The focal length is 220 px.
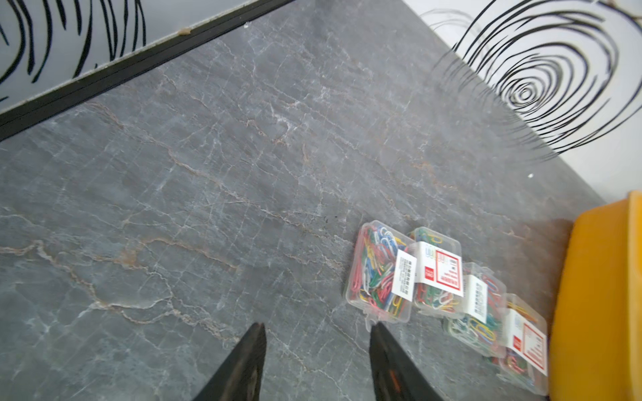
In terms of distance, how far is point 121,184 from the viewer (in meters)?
0.159

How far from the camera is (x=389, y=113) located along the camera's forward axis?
0.961 feet

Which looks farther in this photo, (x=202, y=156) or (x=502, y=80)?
(x=502, y=80)

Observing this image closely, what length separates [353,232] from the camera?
0.214 meters

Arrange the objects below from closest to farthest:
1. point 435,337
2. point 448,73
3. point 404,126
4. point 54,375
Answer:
point 54,375 < point 435,337 < point 404,126 < point 448,73

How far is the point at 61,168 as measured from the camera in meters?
0.149

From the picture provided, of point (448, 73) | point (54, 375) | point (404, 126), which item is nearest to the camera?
point (54, 375)

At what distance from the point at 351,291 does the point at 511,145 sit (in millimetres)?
398

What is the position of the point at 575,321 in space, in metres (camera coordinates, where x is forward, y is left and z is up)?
(0.248, -0.285, -0.124)

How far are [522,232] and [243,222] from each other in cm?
36.9

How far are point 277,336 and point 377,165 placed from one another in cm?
18.6

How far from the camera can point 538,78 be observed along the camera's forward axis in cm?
41.9

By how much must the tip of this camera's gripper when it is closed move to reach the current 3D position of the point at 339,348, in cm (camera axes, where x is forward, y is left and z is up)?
(8.0, -1.6, -5.6)

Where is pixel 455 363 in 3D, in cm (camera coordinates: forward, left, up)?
(20.7, -12.6, -13.9)

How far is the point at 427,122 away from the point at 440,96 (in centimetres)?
7.4

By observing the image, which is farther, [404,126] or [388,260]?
[404,126]

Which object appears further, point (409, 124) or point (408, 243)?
point (409, 124)

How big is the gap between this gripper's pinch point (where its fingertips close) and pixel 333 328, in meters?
0.094

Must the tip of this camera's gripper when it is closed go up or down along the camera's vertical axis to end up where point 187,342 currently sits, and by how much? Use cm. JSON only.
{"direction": "down", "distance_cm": 3.3}

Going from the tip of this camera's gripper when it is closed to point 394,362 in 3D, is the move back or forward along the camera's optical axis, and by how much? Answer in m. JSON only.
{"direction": "back", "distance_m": 0.026}

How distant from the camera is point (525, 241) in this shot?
0.307 metres

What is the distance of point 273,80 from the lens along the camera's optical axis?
9.47 inches

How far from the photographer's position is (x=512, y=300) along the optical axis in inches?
8.93

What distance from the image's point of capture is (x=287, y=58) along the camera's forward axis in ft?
0.848

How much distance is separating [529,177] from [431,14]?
13.29 inches

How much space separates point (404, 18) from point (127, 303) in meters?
0.522

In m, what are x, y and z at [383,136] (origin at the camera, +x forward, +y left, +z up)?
(0.274, -0.078, 0.076)
